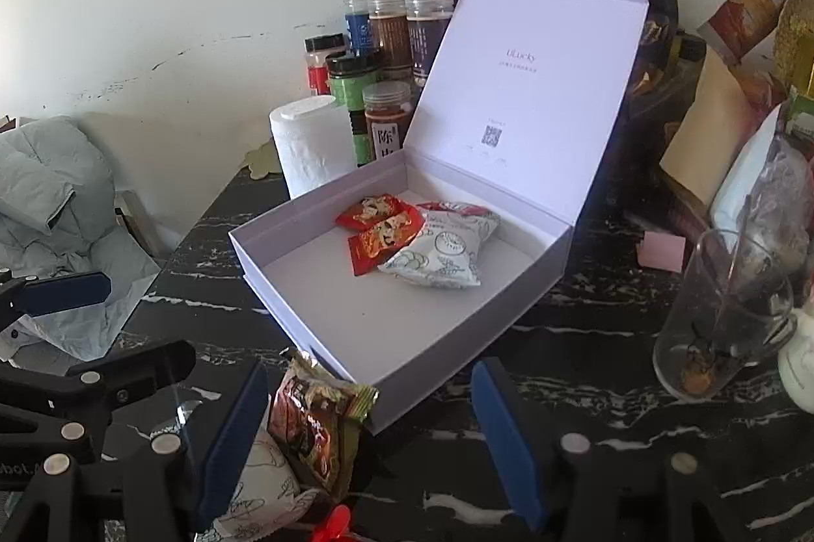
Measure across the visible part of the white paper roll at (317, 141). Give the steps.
Real span ≈ 8.3 cm
Endpoints: (277, 154), (351, 132)
Apparent span = sqrt((351 - 277)^2 + (154 - 132)^2) = 77 px
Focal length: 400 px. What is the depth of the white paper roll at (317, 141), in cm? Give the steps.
Distance from the camera = focal length * real span / apparent span = 400 * 8.3 / 77 = 43.1 cm
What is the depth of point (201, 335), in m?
0.355
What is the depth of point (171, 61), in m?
0.631
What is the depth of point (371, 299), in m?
0.356
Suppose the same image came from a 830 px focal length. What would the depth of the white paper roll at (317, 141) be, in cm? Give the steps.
Distance from the camera = focal length * real span / apparent span = 830 * 8.3 / 77 = 89.5 cm
